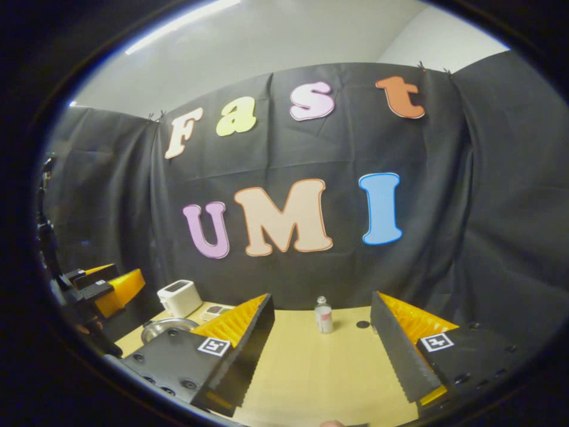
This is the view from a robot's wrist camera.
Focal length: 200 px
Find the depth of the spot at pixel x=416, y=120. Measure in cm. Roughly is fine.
54 cm
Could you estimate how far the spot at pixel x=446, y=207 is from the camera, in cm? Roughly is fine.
52 cm
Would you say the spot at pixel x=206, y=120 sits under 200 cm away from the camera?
Yes
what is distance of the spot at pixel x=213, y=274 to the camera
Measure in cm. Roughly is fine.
88 cm
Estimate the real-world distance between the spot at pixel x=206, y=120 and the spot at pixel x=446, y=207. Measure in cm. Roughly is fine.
122 cm
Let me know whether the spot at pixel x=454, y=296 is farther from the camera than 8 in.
Yes
